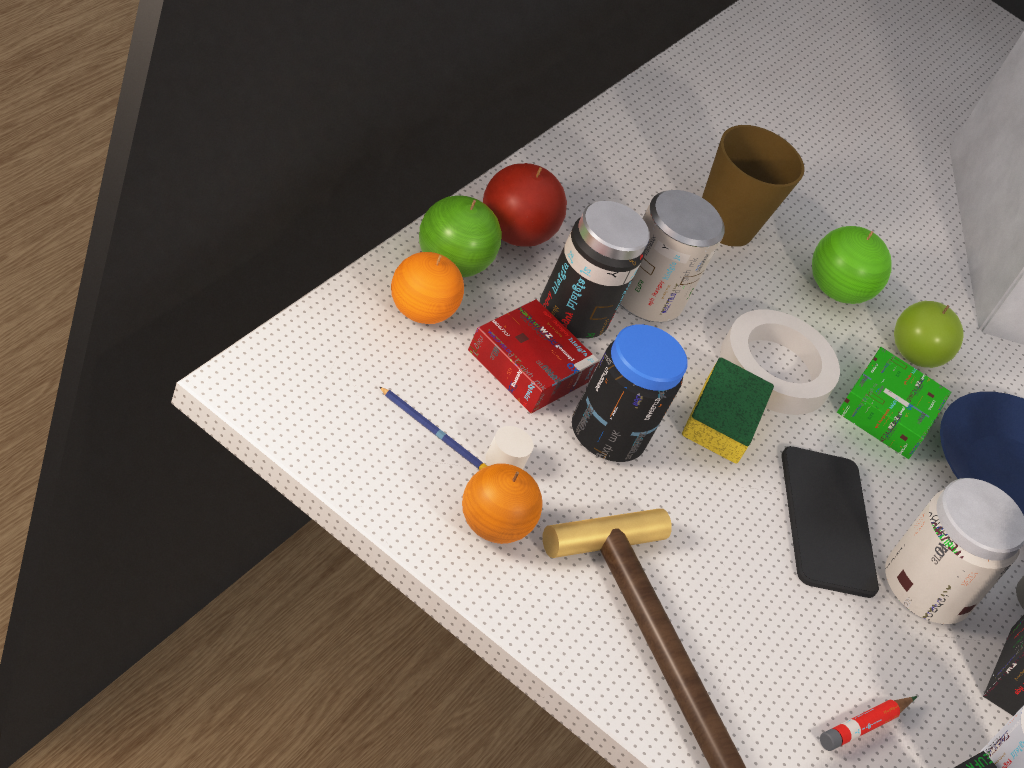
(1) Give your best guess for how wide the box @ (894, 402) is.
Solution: The breadth of the box @ (894, 402) is about 8 centimetres.
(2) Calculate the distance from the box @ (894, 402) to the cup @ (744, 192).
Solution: The 3D distance between the box @ (894, 402) and the cup @ (744, 192) comes to 25 centimetres.
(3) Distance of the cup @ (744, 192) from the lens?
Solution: From the lens, the cup @ (744, 192) is about 179 centimetres away.
